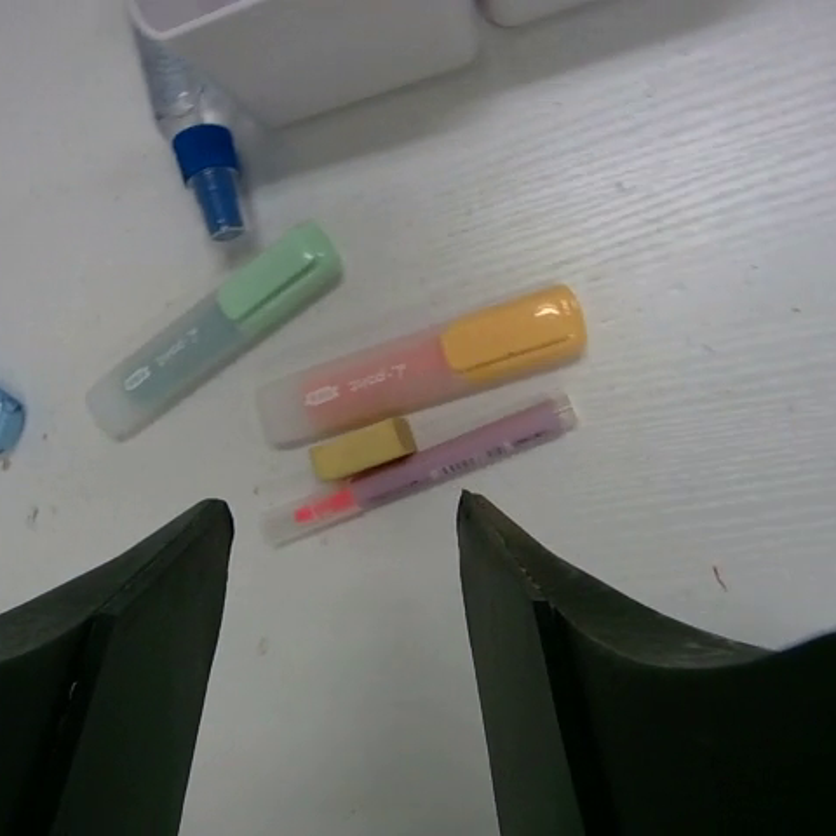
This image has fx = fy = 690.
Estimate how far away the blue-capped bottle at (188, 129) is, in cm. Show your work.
Real size ≈ 2.3 cm
Edge pixels: (166, 137), (224, 119)
Size in pixels = √((224 - 166)² + (137 - 119)²) = 61 px
Distance from the camera = focal length × real size / size in pixels = 690 × 2.3 / 61 = 26.0 cm
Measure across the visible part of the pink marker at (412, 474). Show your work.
Real size ≈ 12.1 cm
Edge pixels: (265, 535), (571, 410)
Size in pixels = √((571 - 265)² + (535 - 410)²) = 331 px
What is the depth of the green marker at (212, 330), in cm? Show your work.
Real size ≈ 2.3 cm
Edge pixels: (195, 307), (232, 357)
Size in pixels = √((232 - 195)² + (357 - 307)²) = 62 px
Distance from the camera = focal length × real size / size in pixels = 690 × 2.3 / 62 = 25.6 cm
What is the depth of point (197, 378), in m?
0.273
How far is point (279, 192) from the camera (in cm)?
26.3
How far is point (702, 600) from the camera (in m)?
0.215
